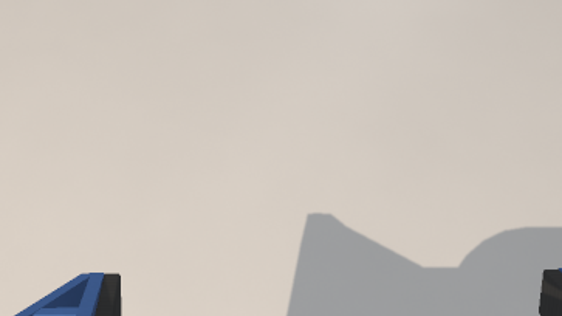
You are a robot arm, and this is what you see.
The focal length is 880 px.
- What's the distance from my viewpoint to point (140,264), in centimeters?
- Roughly 25.4 cm from the viewpoint.
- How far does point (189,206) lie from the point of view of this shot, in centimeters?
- That's 26.4 cm.
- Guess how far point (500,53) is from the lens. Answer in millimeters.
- It's 297 mm away.
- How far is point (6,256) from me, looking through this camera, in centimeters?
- Maybe 25.3 cm.
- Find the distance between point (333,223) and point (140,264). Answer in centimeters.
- I'd say 5.9 cm.
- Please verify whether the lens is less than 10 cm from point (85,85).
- no
